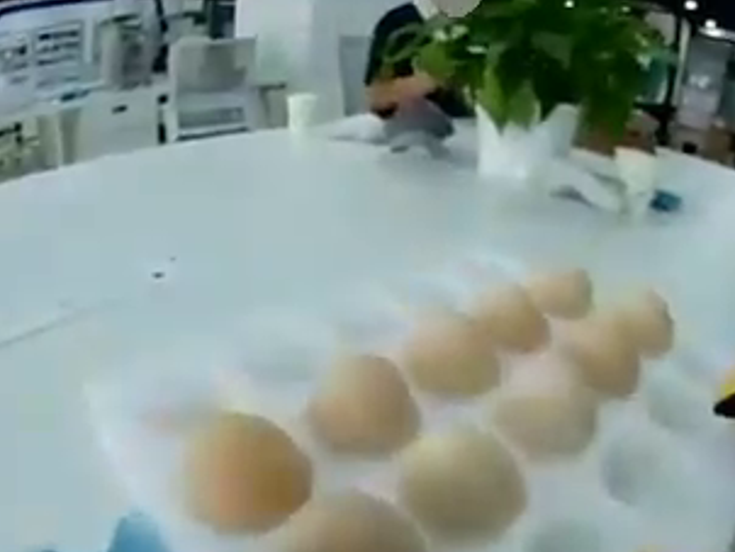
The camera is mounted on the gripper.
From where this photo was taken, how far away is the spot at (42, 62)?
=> around 189.0 in
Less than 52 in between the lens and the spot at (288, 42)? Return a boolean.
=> false
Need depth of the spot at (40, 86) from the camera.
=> around 95.0 in
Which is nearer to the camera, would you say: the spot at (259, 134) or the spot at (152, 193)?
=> the spot at (152, 193)
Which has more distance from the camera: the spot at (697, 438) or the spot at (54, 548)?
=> the spot at (697, 438)
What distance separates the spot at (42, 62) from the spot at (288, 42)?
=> around 155.1 in
